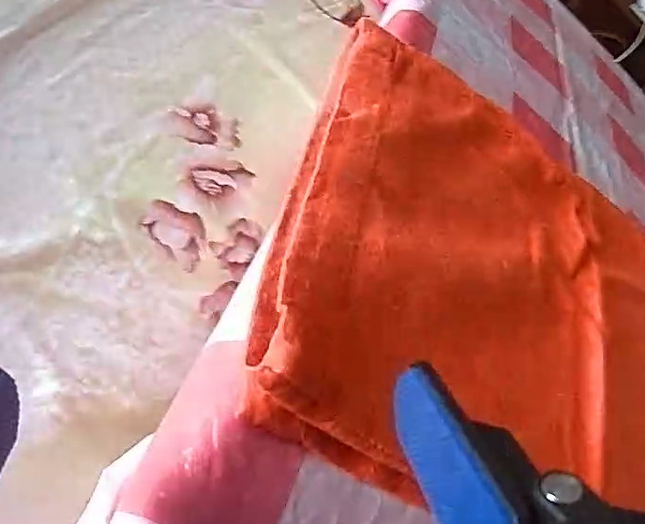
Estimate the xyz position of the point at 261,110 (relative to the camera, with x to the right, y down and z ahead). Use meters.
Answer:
(-0.041, -0.104, 0.388)

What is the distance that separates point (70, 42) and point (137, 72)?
4.8 cm

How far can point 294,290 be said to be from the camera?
158 millimetres

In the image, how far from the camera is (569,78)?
0.399 metres

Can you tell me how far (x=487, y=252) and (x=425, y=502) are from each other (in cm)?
9.6

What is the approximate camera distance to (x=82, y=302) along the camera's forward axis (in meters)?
0.261

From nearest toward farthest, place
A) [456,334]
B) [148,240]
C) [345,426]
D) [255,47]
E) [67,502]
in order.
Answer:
[345,426], [456,334], [67,502], [148,240], [255,47]

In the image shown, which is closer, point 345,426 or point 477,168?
point 345,426

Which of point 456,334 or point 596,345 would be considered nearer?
point 456,334

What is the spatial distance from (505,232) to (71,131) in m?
0.233

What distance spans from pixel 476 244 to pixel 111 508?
15.5 centimetres

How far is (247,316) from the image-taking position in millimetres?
153

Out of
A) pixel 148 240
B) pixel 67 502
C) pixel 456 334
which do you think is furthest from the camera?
pixel 148 240

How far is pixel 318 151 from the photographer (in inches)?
7.67

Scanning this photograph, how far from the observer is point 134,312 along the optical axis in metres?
0.275

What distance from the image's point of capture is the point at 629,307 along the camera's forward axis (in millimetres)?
266

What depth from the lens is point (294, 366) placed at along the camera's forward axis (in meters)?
0.147

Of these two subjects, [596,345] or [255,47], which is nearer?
[596,345]

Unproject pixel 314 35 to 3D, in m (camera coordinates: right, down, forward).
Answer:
(-0.002, -0.191, 0.467)

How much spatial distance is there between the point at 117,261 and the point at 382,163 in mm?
151

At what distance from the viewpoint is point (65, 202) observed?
0.910 feet

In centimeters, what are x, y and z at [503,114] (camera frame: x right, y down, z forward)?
(9.0, -6.9, 26.7)

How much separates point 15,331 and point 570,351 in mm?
242
